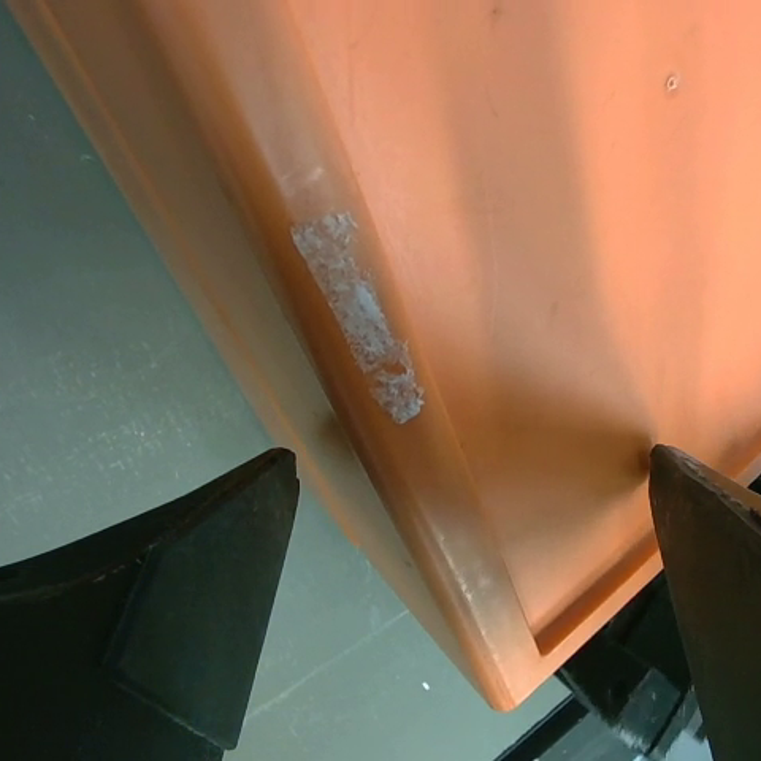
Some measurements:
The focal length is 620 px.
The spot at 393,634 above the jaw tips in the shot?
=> No
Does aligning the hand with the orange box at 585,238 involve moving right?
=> Yes
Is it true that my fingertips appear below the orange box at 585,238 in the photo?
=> Yes
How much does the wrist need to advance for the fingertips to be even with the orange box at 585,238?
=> 10 mm
